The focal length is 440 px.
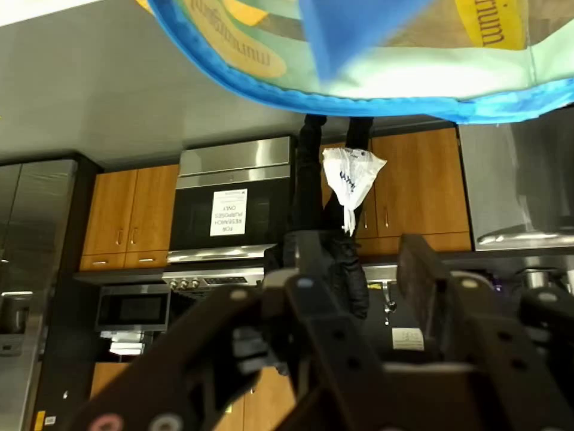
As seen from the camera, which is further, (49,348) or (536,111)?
(49,348)

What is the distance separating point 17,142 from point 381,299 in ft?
7.164

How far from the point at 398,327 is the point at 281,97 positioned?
1.925 m

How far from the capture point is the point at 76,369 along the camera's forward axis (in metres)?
2.442

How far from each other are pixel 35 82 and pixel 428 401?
7.604 feet

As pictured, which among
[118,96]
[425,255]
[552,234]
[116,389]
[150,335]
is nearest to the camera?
[116,389]

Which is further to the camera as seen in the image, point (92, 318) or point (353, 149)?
point (92, 318)

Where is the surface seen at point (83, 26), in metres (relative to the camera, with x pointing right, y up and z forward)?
(-0.774, 0.718, 1.662)

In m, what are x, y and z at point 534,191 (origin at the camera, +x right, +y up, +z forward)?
(0.950, 0.091, 1.694)

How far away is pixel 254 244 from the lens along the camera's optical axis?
84.72 inches

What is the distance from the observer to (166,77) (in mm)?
1938

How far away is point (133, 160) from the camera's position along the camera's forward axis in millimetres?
2635

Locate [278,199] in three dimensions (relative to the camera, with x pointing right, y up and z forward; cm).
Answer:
(-4.1, 8.3, 220.1)

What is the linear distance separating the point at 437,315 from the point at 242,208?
7.004 feet

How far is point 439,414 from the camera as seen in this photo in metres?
0.083

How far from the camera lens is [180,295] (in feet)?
8.418

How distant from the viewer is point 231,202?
7.478 feet

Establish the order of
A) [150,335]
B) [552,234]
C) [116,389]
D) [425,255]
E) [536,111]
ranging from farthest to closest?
1. [150,335]
2. [552,234]
3. [536,111]
4. [425,255]
5. [116,389]

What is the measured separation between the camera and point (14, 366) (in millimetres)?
2211

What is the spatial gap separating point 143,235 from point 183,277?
14.57 inches

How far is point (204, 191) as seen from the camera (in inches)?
92.96

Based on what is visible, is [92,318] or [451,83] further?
[92,318]
